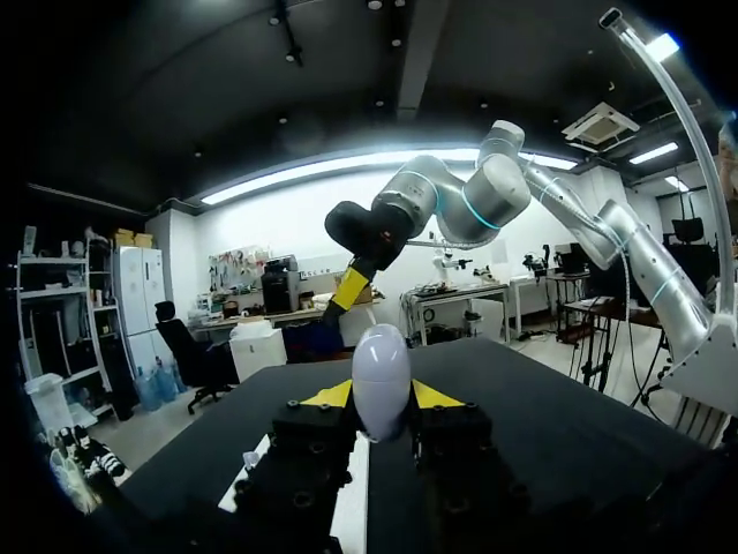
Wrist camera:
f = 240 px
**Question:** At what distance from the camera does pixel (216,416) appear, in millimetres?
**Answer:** 345

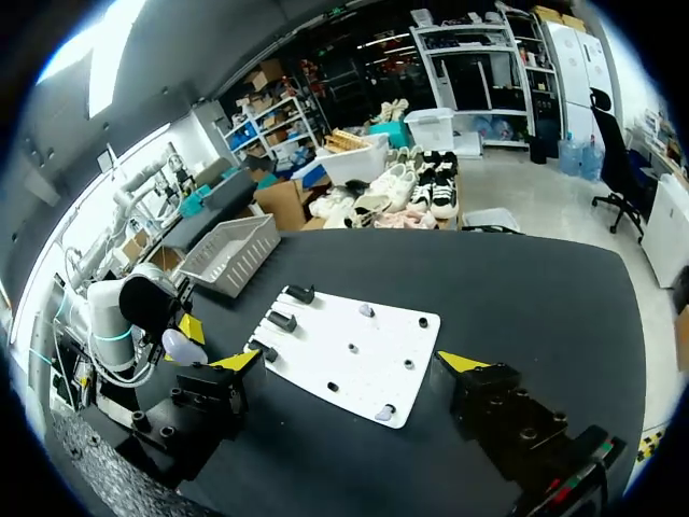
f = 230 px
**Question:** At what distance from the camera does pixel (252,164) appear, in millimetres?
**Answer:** 3731

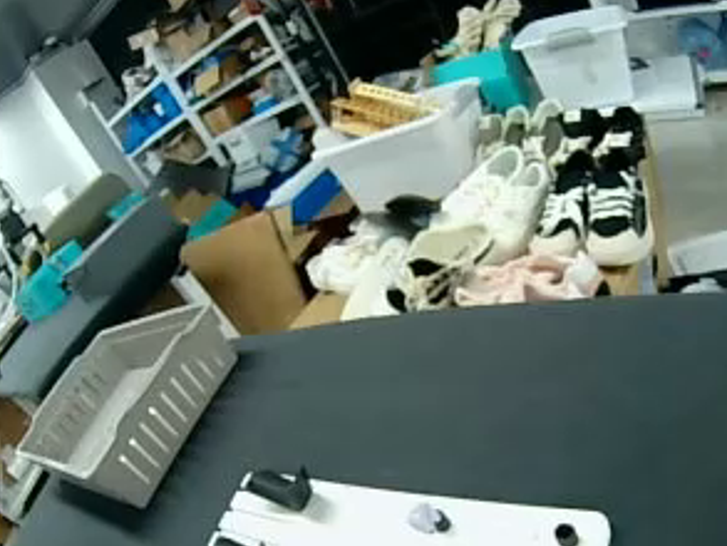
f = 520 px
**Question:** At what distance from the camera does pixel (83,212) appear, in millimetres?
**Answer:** 3442

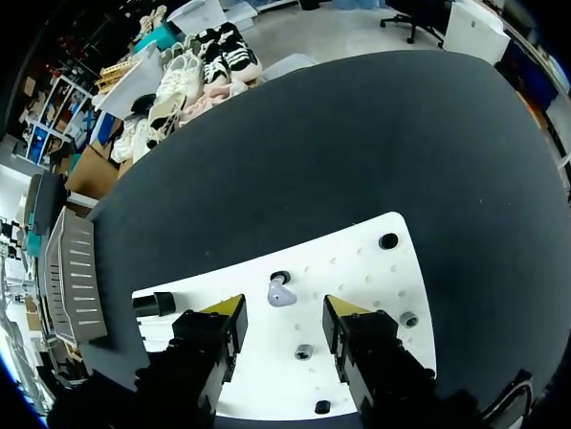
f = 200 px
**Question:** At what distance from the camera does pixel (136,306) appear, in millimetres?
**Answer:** 145

